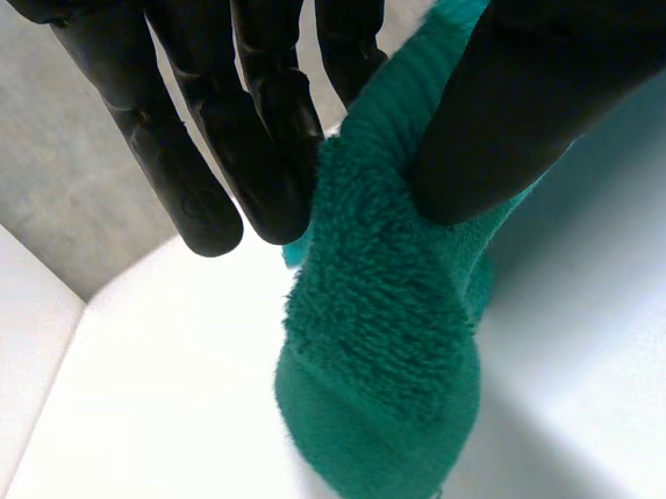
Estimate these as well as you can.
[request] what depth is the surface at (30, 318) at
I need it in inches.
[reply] 21.4 in
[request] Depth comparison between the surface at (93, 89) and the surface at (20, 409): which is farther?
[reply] the surface at (93, 89)
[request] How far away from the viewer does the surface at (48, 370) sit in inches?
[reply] 20.3 in
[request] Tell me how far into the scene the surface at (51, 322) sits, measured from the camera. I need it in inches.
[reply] 22.5 in
